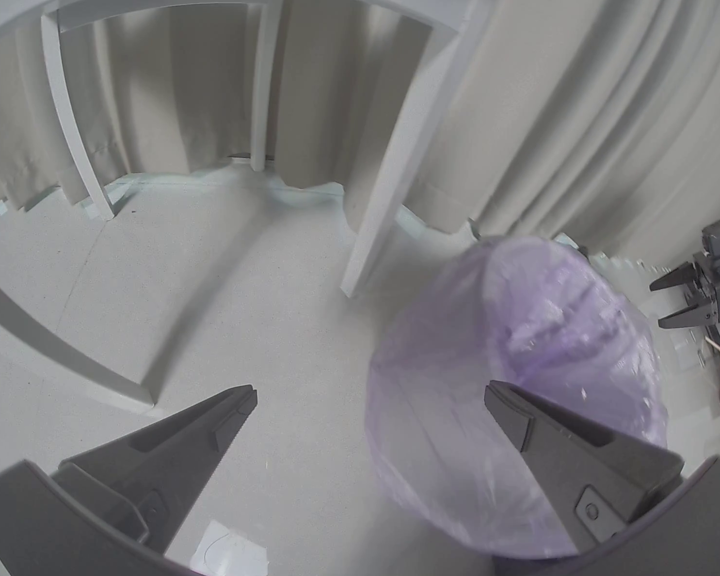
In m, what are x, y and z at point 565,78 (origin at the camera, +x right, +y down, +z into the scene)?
(0.351, -0.348, 0.258)

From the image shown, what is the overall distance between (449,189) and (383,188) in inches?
11.19

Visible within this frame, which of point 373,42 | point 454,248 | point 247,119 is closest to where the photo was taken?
point 373,42

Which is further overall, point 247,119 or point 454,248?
point 454,248

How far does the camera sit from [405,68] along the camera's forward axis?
24.0 centimetres

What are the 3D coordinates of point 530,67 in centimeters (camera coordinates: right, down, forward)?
(25.8, -32.5, 24.2)

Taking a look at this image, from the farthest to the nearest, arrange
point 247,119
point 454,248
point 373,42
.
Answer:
1. point 454,248
2. point 247,119
3. point 373,42

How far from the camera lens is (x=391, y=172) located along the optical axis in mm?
222

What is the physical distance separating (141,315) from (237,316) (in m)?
0.153

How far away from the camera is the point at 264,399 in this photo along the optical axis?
0.296m

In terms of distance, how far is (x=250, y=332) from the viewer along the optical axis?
335 mm

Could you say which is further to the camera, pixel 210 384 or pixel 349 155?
pixel 349 155

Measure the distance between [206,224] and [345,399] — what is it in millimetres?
381

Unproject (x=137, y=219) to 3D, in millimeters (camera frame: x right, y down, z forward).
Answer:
(-428, -120, 374)

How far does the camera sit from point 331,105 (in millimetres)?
351

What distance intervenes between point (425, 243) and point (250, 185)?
40.1 cm

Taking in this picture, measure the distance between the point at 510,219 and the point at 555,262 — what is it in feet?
1.059

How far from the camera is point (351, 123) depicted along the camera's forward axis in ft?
1.294

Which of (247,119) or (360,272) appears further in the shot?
(247,119)

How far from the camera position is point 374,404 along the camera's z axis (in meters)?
0.311

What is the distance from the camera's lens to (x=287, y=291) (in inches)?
14.99

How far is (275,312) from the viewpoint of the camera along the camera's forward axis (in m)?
0.357

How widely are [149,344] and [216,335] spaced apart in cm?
10.2
